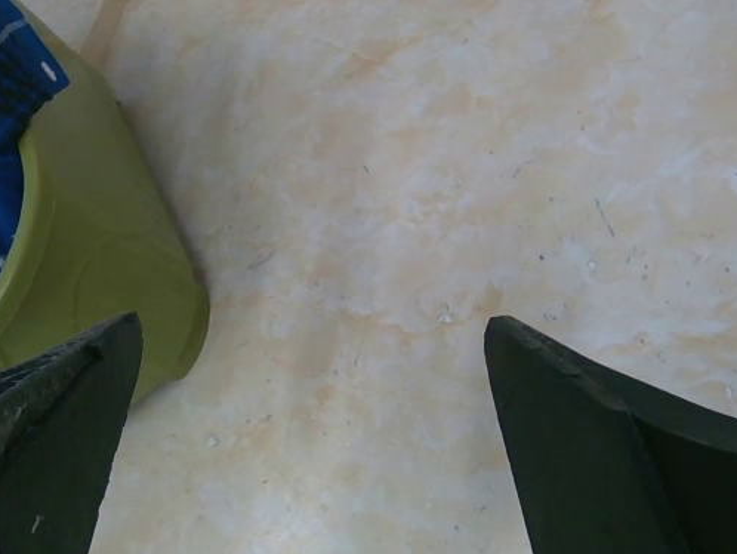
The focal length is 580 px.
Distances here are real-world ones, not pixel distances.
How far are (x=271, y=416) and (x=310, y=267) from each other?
0.099 meters

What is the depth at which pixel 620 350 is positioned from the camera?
0.982 ft

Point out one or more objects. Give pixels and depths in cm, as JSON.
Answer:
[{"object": "container", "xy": [108, 279], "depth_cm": 30.6}]

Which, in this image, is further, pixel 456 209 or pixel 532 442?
pixel 456 209

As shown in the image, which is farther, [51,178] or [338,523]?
[338,523]

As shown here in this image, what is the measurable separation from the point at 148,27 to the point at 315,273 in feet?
1.130

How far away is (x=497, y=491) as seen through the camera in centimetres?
30.1

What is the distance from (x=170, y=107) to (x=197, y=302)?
206 millimetres

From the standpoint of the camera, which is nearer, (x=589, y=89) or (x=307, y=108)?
(x=589, y=89)

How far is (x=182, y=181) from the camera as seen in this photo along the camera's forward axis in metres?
0.461

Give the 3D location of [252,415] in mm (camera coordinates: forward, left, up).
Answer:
(369, 74, -88)

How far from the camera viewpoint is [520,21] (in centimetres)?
38.2

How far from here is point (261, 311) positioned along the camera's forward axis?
15.41 inches

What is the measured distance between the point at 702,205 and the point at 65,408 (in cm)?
30.9

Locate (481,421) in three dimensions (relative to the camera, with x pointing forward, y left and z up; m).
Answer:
(0.315, -0.059, -0.076)

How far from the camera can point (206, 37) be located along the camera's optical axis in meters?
0.506

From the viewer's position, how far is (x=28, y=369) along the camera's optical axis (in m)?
0.104

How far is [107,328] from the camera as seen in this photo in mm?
132
